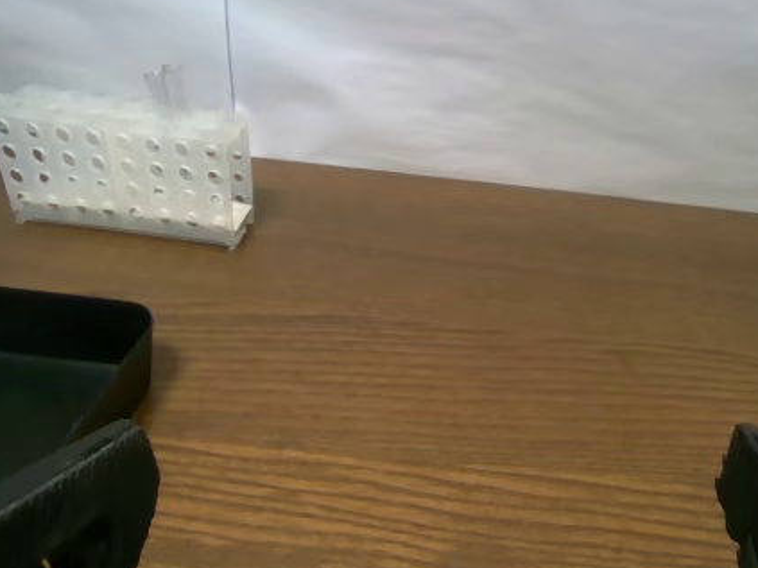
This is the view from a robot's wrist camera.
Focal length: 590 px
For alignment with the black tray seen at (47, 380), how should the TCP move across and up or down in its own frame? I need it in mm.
223 left; 133 down
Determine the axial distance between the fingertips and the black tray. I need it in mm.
184
